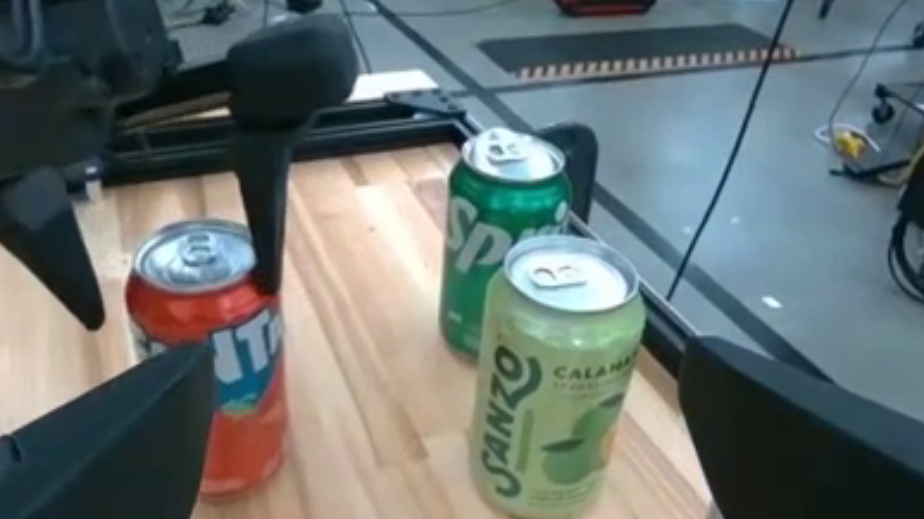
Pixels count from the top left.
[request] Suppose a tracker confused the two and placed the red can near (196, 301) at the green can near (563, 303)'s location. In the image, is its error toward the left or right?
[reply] right
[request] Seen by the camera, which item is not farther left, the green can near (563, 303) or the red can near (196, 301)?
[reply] the green can
